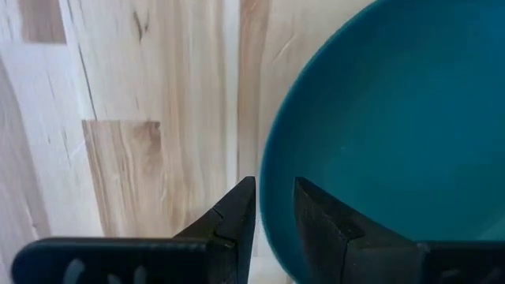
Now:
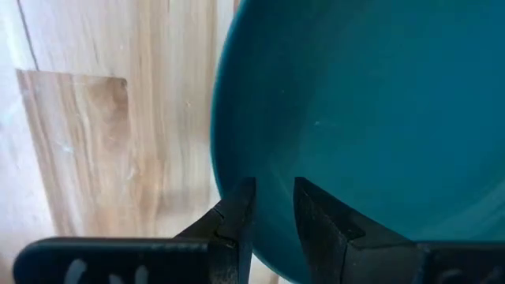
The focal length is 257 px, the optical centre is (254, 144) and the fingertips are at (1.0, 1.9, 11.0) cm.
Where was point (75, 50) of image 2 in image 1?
[122, 104]
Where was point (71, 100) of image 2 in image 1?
[119, 140]
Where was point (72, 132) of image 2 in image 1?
[119, 164]
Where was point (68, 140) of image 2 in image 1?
[116, 170]
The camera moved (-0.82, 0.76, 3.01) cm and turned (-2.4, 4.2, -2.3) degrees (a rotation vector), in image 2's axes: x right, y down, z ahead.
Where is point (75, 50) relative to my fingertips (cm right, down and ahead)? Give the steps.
Match in image 1: (122, 104)
Lens distortion: small
Corrected for the turn = (122, 104) rotated by (2.4, -4.2, 2.3) degrees = (98, 85)
Shift in y = 85 - 50 = 35 px
Pixels from centre = 85 - 144 = -59 px
Depth = (focal length * move down - pixels from centre * move ahead) / shift = (257 * 0.76 - (-59) * 3.01) / 35 = (195.32 - (-177.59)) / 35 = 372.91 / 35 = 10.7 cm
Right of the camera: about -7.6 cm
Down from the camera: about -4.0 cm
From the fingertips = (right, down, depth) - fingertips = (-7.6, -4.0, 10.7) - (1.0, 1.9, 11.0) = (-8.6, -5.9, -0.3) cm
Between the fingers? no
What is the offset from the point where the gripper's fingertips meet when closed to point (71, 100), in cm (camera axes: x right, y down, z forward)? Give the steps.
Match in image 1: (119, 140)
Lens distortion: small
Corrected for the turn = (119, 140) rotated by (2.4, -4.2, 2.3) degrees = (94, 123)
Shift in x = 94 - 71 = 23 px
Pixels from centre = 94 - 254 = -160 px
Depth = (focal length * move right - pixels from centre * move ahead) / shift = (257 * (-0.82) - (-160) * 3.01) / 23 = (-210.74 - (-481.6)) / 23 = 270.86 / 23 = 11.8 cm
Right of the camera = (x - centre x) * depth / focal length = (71 - 254) * 11.8 / 257 = -8.4 cm
Down from the camera = (y - centre y) * depth / focal length = (100 - 144) * 11.8 / 257 = -2.0 cm
From the fingertips = (right, down, depth) - fingertips = (-8.4, -2.0, 11.8) - (1.0, 1.9, 11.0) = (-9.4, -3.9, 0.8) cm
Between the fingers? no
